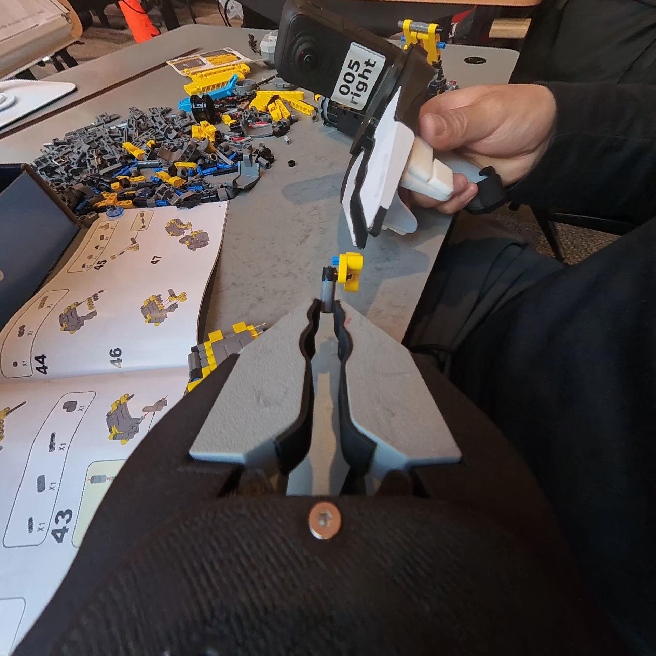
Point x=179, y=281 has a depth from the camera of 205 millimeters.
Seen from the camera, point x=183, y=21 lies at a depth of 3156 millimeters.
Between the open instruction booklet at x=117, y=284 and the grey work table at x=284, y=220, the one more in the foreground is the open instruction booklet.
